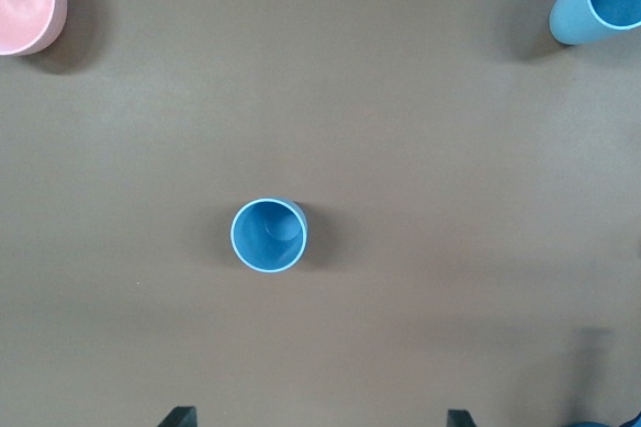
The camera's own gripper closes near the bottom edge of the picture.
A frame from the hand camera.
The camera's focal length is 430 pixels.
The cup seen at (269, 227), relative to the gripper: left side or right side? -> Left
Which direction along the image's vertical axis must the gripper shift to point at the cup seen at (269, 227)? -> Up
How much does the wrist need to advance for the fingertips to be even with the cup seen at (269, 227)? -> 39.0 cm
